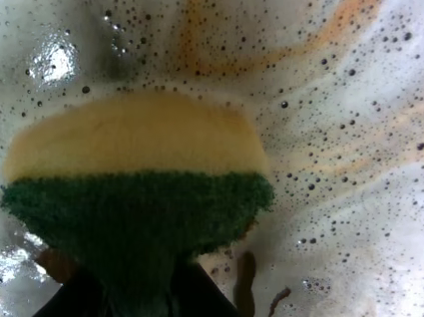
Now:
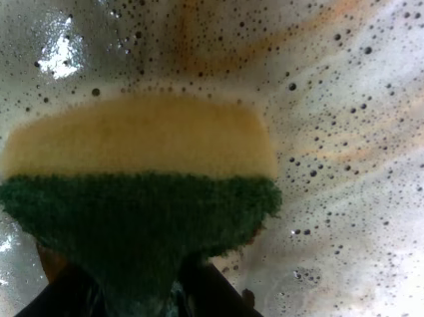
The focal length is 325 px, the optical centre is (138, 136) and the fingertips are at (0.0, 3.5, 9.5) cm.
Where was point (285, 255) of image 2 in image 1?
[294, 264]
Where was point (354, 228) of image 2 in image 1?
[359, 237]
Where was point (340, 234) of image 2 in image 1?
[347, 242]
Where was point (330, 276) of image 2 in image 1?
[340, 286]
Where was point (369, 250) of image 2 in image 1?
[374, 261]
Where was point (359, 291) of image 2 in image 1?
[361, 308]
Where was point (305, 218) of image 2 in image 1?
[310, 228]
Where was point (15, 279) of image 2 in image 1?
[19, 309]
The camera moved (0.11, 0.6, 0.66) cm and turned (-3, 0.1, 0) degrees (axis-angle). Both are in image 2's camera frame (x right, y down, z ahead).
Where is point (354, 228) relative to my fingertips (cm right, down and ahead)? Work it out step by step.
Match in image 1: (359, 237)
Lens distortion: small
Without the rotation = (359, 237) rotated by (3, -0.1, 0) degrees = (355, 219)
Shift in y = 219 − 228 = -9 px, too small to triangulate
Depth by eye ≈ 8.3 cm
Right of the camera = (x − centre x) × depth ÷ focal length = (354 − 138) × 8.3 ÷ 325 = 5.5 cm
Down from the camera = (y − centre y) × depth ÷ focal length = (228 − 136) × 8.3 ÷ 325 = 2.3 cm
From the fingertips = (right, down, depth) − fingertips = (5.5, 2.3, 8.3) − (0.0, 3.5, 9.5) = (5.5, -1.2, -1.2) cm
Between the fingers? no
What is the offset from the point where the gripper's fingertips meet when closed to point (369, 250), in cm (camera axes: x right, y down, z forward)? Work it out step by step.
Match in image 1: (374, 261)
Lens distortion: small
Without the rotation = (374, 261) rotated by (3, -0.1, 0) degrees = (369, 242)
Shift in y = 242 − 250 = -8 px, too small to triangulate
Depth by eye ≈ 8.6 cm
Right of the camera ≈ 6.2 cm
Down from the camera ≈ 3.1 cm
From the fingertips = (right, down, depth) − fingertips = (6.2, 3.1, 8.6) − (0.0, 3.5, 9.5) = (6.2, -0.4, -0.9) cm
Between the fingers? no
